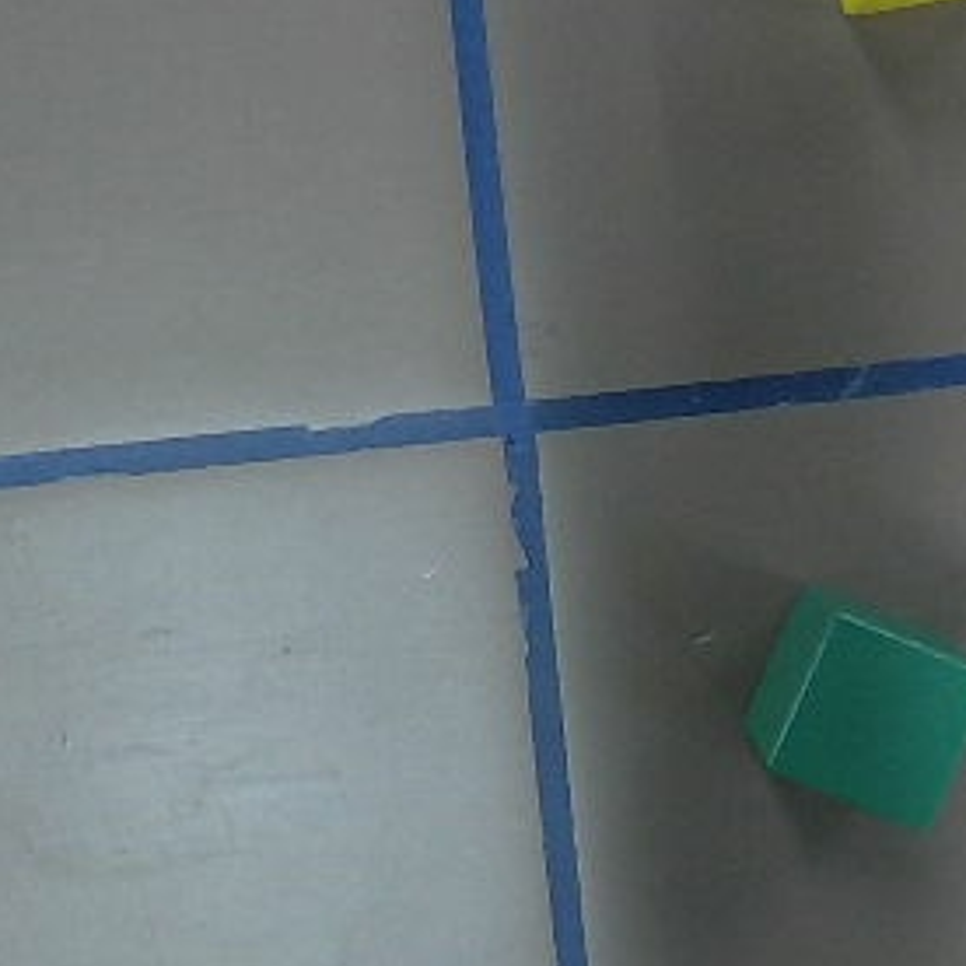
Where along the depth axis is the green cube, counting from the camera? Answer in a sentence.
From the lens, the green cube is about 44.9cm away.
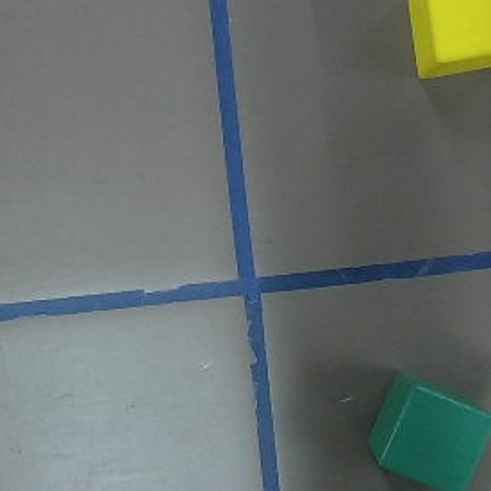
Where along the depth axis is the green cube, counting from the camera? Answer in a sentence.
From the lens, the green cube is about 44.8cm away.
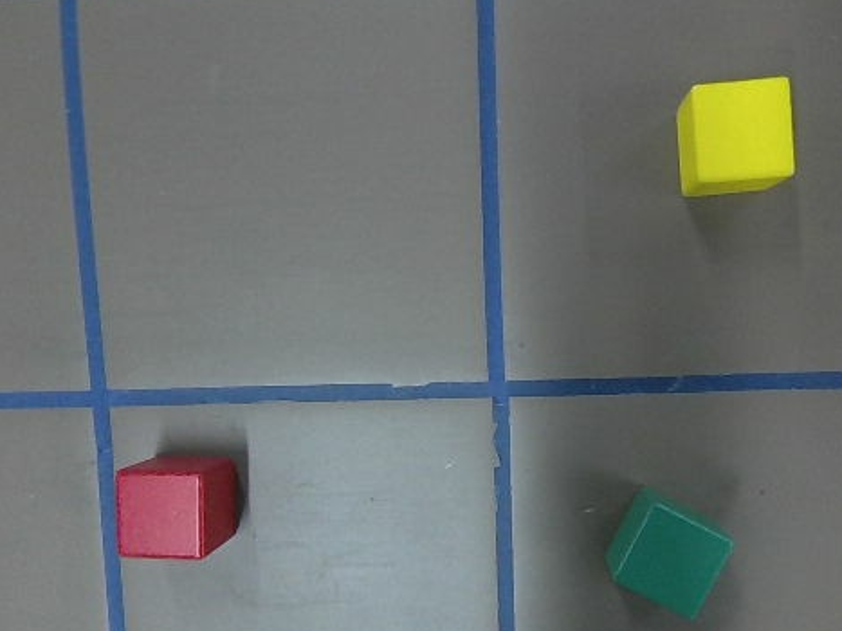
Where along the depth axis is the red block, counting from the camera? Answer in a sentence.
From the lens, the red block is about 45.6cm away.
